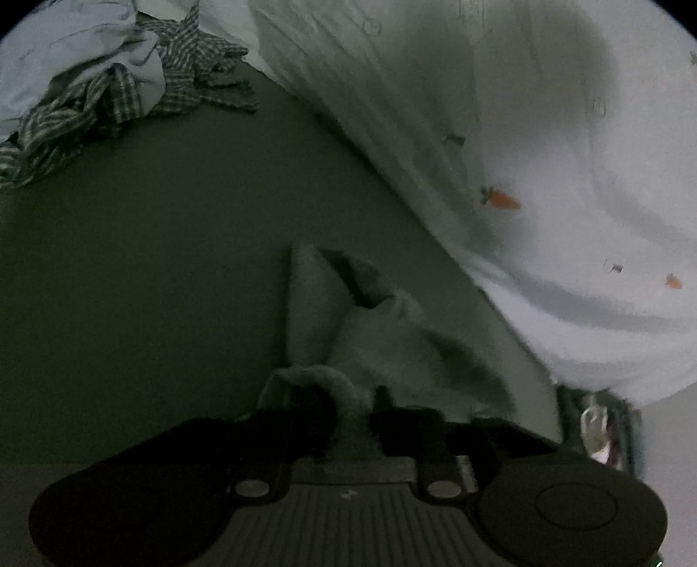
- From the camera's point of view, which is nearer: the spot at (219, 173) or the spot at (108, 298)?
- The spot at (108, 298)
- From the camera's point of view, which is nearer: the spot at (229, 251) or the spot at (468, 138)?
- The spot at (229, 251)
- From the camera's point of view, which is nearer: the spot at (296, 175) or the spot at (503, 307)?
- The spot at (296, 175)
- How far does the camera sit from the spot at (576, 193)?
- About 42.4 cm
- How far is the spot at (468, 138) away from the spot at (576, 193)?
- About 20.7 cm
